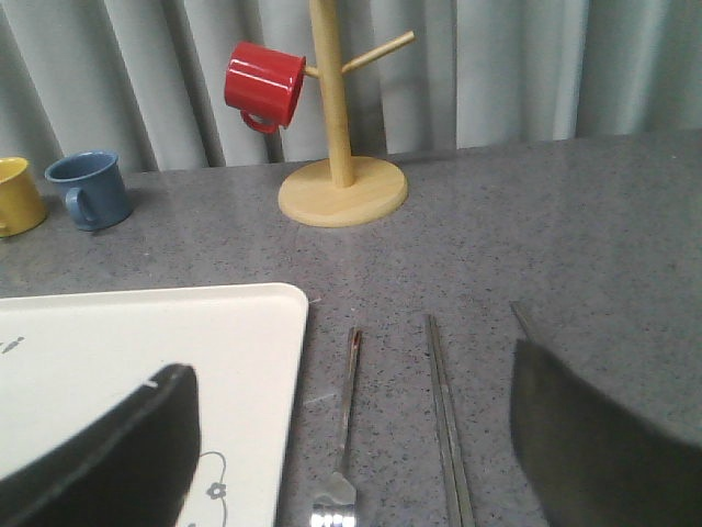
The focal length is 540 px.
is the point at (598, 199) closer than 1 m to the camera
Yes
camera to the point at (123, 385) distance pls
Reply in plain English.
That's 0.406 m.
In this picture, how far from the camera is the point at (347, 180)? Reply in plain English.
0.609 m from the camera.
